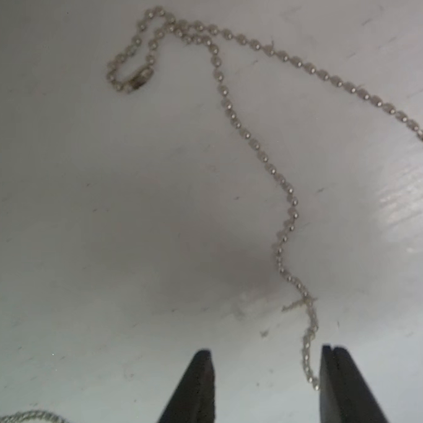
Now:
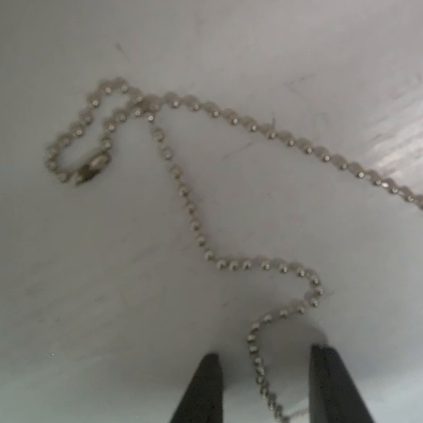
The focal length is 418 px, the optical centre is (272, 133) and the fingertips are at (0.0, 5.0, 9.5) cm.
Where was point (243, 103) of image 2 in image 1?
[250, 28]
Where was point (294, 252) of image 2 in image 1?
[291, 153]
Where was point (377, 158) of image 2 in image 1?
[352, 71]
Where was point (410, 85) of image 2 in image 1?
[374, 14]
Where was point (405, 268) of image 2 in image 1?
[381, 168]
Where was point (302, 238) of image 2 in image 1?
[297, 140]
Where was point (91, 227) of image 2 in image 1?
[137, 128]
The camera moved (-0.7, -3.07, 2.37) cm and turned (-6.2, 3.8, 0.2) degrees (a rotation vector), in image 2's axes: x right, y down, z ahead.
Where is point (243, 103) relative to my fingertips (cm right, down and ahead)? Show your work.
Same point in image 1: (250, 28)
Lens distortion: small
With the camera's turn undone = (250, 28) rotated by (6.2, -3.8, -0.2) degrees = (220, -22)
Parallax in y = -22 − 103 = -125 px
Pixels from centre = -22 − 133 = -155 px
Depth = (focal length × move down − pixels from centre × move ahead) / parallax = (418 × (-3.07) − (-155) × 2.37) / (-125) = (-1283.26 − (-367.35)) / (-125) = -915.91 / (-125) = 7.3 cm
Right of the camera = (x − centre x) × depth / focal length = (243 − 272) × 7.3 / 418 = -0.5 cm
Down from the camera = (y − centre y) × depth / focal length = (103 − 133) × 7.3 / 418 = -0.5 cm
Offset = (right, down, depth) − fingertips = (-0.5, -0.5, 7.3) − (0.0, 5.0, 9.5) = (-0.5, -5.5, -2.2) cm
Would the fingertips close on that exact spot? no
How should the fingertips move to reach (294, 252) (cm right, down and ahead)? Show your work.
Same point in image 1: (291, 153)
Lens distortion: small
With the camera's turn undone = (291, 153) rotated by (6.2, -3.8, -0.2) degrees = (263, 108)
Parallax in y = 108 − 252 = -144 px
Pixels from centre = 108 − 133 = -25 px
Depth = (focal length × move down − pixels from centre × move ahead) / parallax = (418 × (-3.07) − (-25) × 2.37) / (-144) = (-1283.26 − (-59.25)) / (-144) = -1224.01 / (-144) = 8.5 cm
Right of the camera = (x − centre x) × depth / focal length = (294 − 272) × 8.5 / 418 = 0.4 cm
Down from the camera = (y − centre y) × depth / focal length = (252 − 133) × 8.5 / 418 = 2.4 cm
Offset = (right, down, depth) − fingertips = (0.4, 2.4, 8.5) − (0.0, 5.0, 9.5) = (0.4, -2.6, -1.0) cm
Would the fingertips close on that exact spot? no
